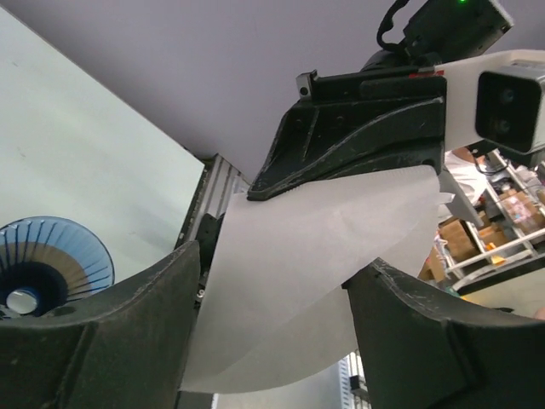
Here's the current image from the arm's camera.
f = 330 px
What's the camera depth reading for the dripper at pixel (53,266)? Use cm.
30.6
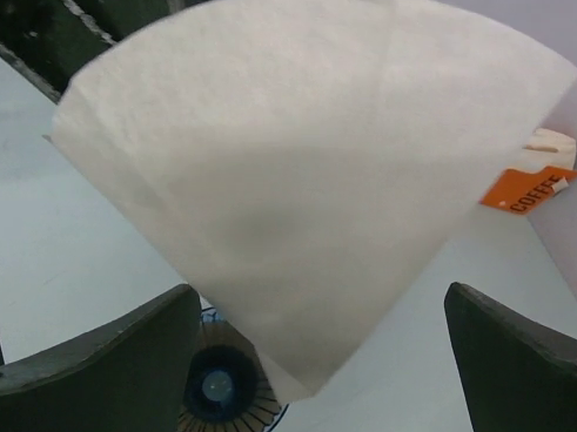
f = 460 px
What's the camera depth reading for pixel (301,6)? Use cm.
9.6
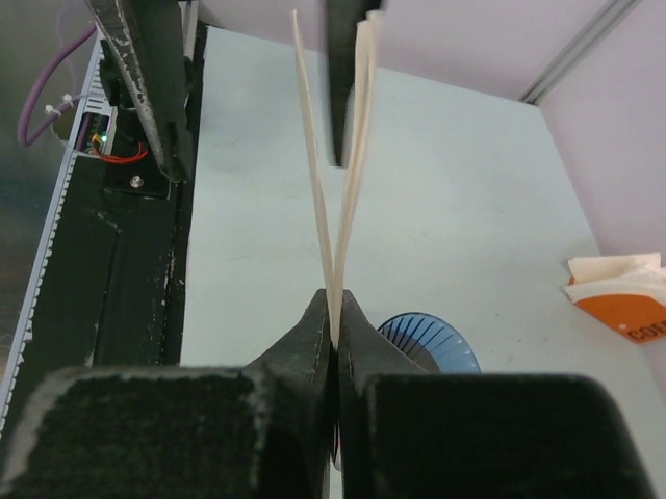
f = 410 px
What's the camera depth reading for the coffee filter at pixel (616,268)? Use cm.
61.0
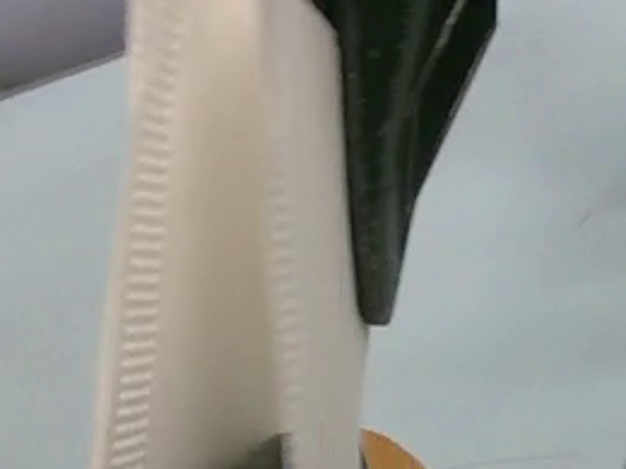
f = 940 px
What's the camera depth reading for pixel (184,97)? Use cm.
12.3
